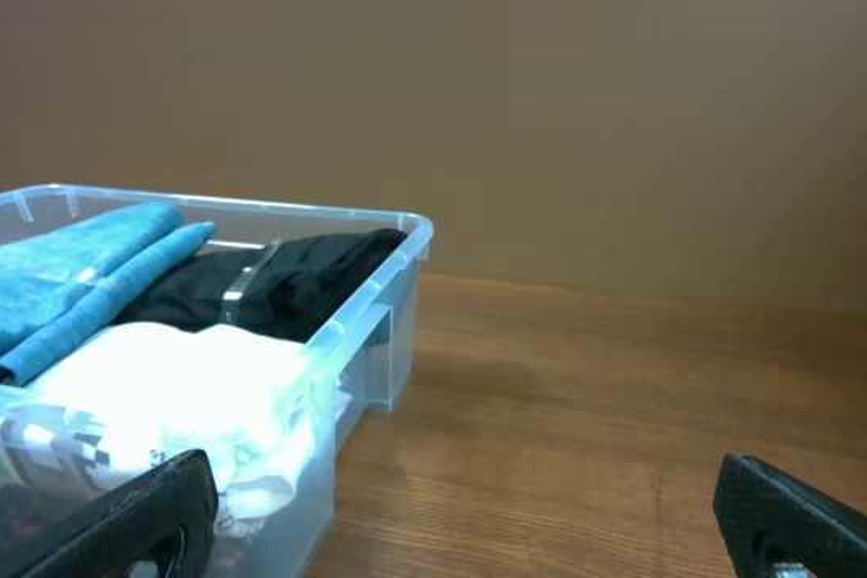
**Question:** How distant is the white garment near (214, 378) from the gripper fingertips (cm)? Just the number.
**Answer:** 25.1

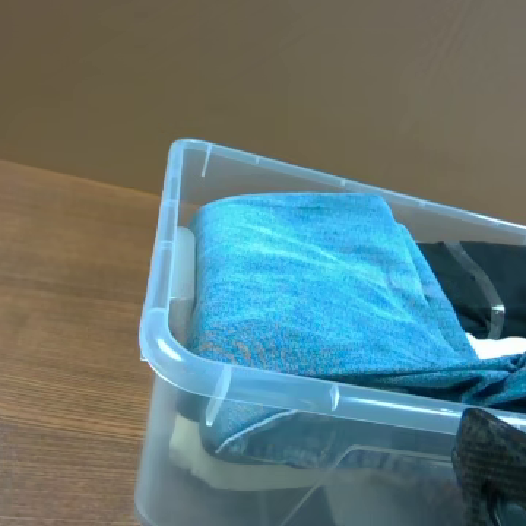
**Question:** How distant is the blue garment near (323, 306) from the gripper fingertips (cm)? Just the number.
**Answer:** 17.3

